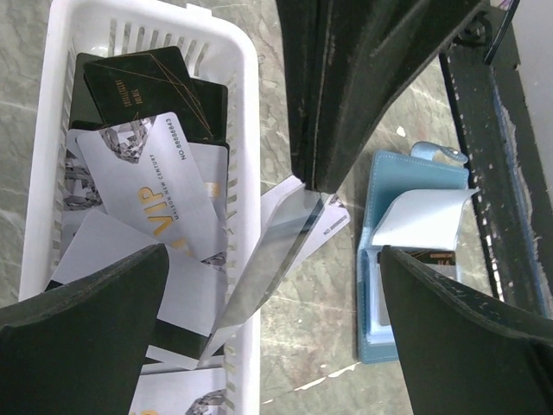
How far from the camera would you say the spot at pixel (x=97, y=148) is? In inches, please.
7.8
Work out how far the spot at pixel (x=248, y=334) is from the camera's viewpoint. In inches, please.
7.6
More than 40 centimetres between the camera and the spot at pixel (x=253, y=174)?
No
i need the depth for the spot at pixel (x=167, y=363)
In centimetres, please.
19.9
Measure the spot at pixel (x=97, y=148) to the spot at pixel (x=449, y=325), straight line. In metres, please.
0.186
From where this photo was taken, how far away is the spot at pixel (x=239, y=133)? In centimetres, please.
21.9
